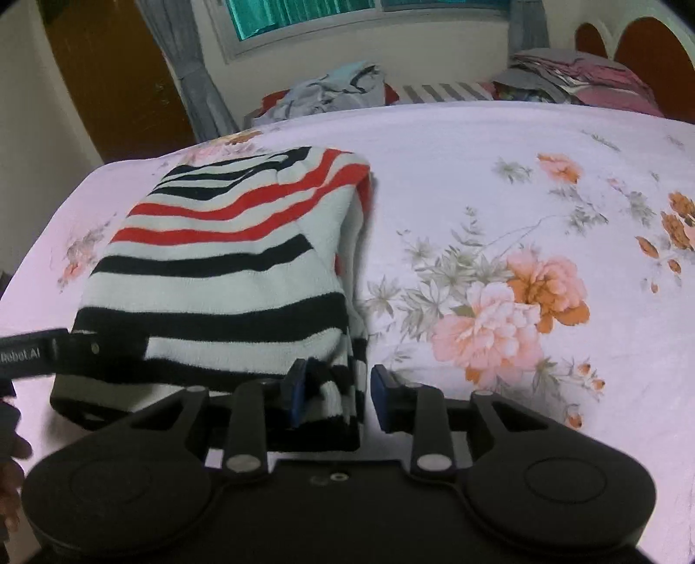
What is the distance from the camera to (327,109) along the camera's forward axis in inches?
43.25

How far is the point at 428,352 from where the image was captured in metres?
0.171

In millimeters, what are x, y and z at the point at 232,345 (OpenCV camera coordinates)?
(-60, 28, 168)

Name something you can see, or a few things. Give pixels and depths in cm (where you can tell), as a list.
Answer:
- brown door (113, 74): 125.4 cm
- dark red headboard (643, 48)

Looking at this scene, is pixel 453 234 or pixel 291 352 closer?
pixel 291 352

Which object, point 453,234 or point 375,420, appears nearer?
point 375,420

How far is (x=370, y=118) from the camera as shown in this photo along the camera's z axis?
1.339 ft

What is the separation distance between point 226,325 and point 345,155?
0.194m

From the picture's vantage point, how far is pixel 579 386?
0.132 meters

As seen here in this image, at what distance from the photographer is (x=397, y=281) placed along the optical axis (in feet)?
0.684

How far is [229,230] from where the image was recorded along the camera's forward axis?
0.774 feet

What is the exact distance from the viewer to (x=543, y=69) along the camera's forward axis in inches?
31.24

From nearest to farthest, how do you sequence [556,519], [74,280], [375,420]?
[556,519] → [375,420] → [74,280]

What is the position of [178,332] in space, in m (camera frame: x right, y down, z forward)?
(-0.097, 0.022, 0.173)

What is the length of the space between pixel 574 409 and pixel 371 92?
4.494ft

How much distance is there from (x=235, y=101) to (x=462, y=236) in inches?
72.73

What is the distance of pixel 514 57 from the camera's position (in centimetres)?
98.6

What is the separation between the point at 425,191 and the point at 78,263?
0.441 m
